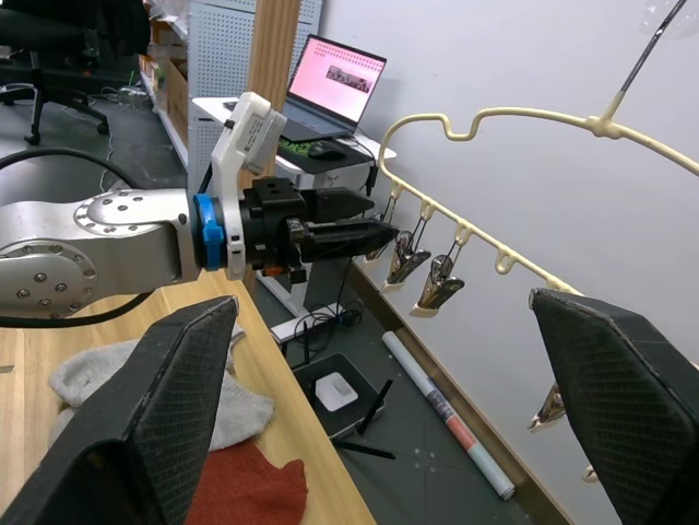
Is the point at (649,426) set back farther from the camera than the point at (296,319)? Reply YES or NO.
NO
Please report the distance between the lens and the laptop seen at (340,77).
about 131.9 cm
From this vantage point, how far off is the point at (239,107)?
about 27.2 cm
I'd like to know which is nearer the camera: the point at (28,424) or the point at (280,237).
the point at (280,237)
Could you estimate how far the point at (267,38) is from the camera?
about 50.6 cm
What's the camera's distance to the point at (86,290)?
about 23.6 cm
